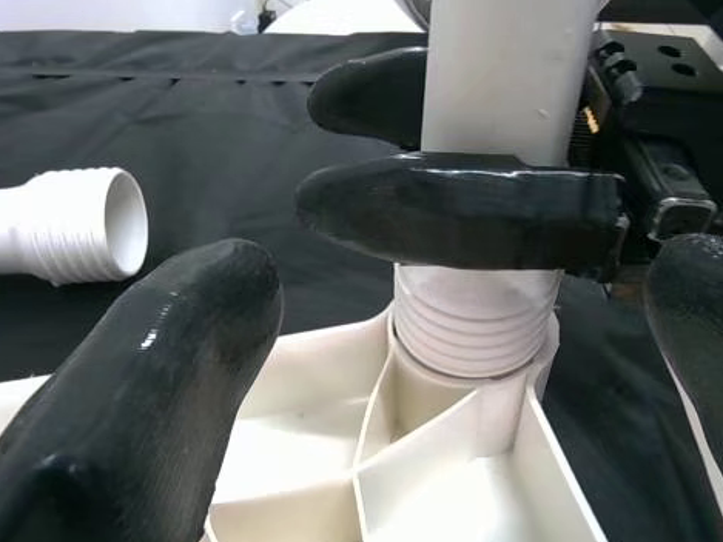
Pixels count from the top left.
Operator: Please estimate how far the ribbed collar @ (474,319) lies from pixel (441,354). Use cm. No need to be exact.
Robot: About 2 cm.
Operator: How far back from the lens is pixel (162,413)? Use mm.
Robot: About 65 mm.
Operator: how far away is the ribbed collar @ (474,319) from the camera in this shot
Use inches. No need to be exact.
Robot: About 7 in.
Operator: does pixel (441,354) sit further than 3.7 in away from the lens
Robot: Yep.
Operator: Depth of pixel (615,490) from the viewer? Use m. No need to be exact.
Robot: About 0.19 m.
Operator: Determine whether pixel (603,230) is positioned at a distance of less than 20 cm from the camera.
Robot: Yep.
